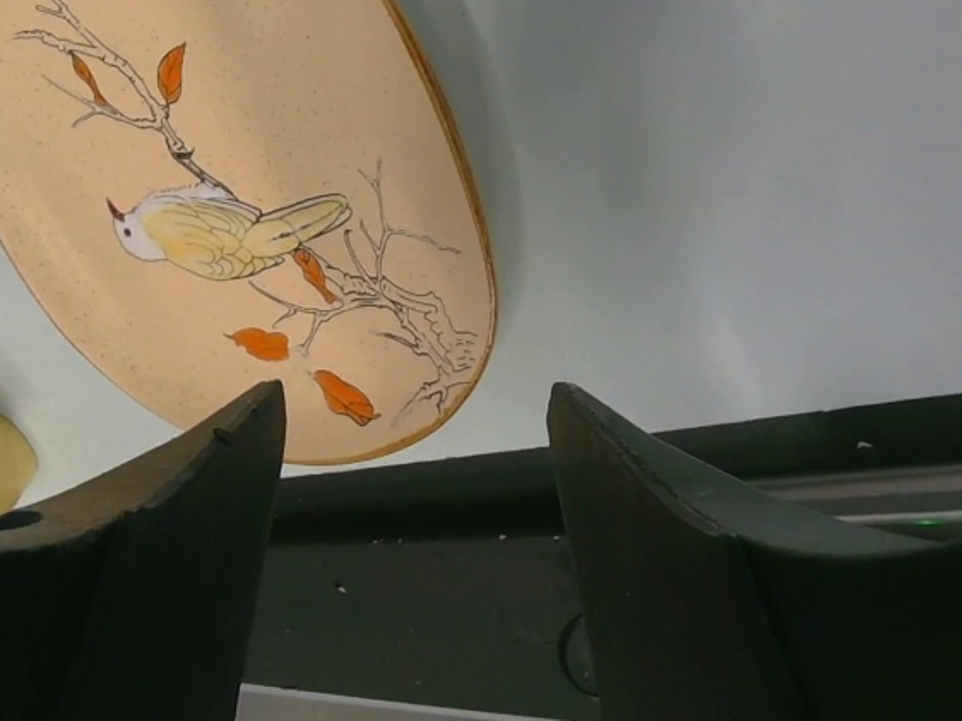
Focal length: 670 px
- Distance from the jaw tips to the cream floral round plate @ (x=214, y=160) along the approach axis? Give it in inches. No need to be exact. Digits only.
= 4
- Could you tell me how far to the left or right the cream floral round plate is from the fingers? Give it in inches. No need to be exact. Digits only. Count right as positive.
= -3
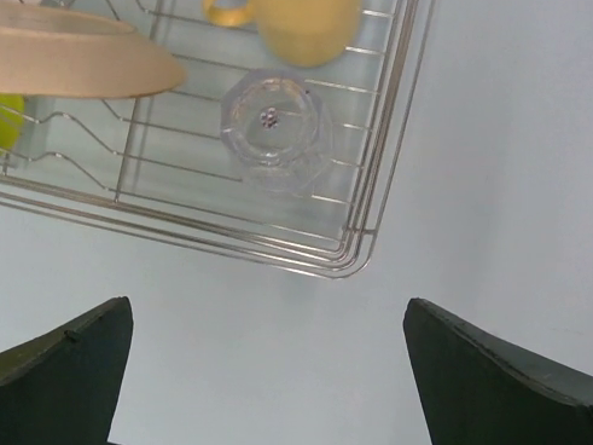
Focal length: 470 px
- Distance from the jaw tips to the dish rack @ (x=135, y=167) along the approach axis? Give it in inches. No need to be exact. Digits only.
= 10
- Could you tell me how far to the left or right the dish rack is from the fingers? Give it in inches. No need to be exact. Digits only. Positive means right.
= -5
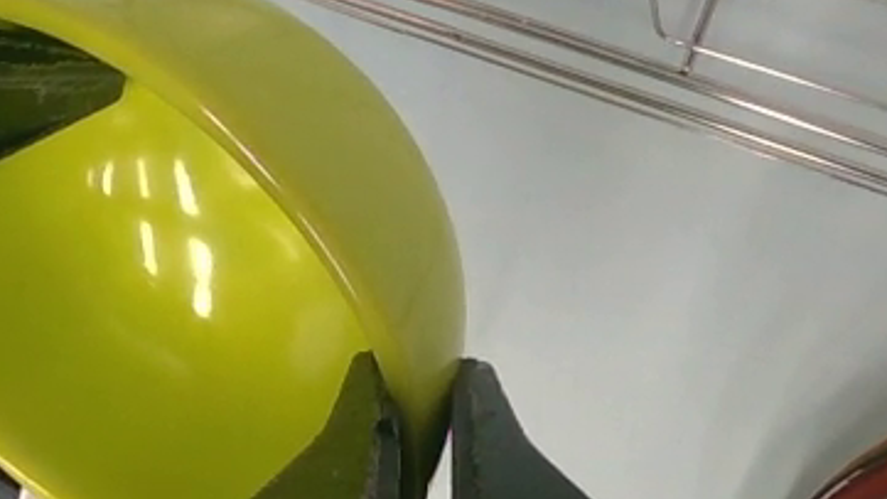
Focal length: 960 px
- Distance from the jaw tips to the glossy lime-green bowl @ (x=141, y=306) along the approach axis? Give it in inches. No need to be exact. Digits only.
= 1
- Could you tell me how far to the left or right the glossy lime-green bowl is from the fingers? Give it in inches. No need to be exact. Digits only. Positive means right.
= -2
